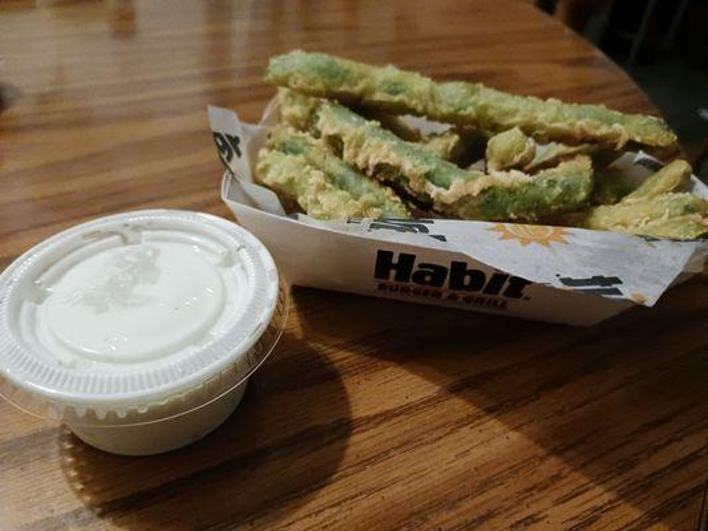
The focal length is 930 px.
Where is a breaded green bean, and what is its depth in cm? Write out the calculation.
Location: (461, 102)
Edges: (270, 67), (672, 138)
Size in the image = √((672 - 270)² + (138 - 67)²) = 408 px
Physical size ≈ 12.5 cm
Depth = focal length × physical size / size in the image = 930 × 12.5 / 408 = 28.5 cm
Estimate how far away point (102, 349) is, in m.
0.207
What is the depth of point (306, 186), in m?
0.260
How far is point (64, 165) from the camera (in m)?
0.322
